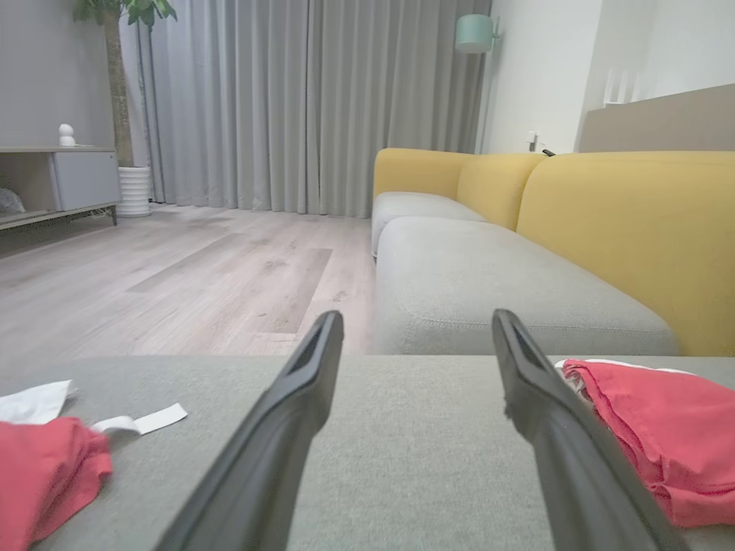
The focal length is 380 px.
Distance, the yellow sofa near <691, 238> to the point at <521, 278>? About 35.5 centimetres
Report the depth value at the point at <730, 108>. About 92.7 centimetres
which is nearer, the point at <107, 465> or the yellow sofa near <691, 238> The point at <107, 465>
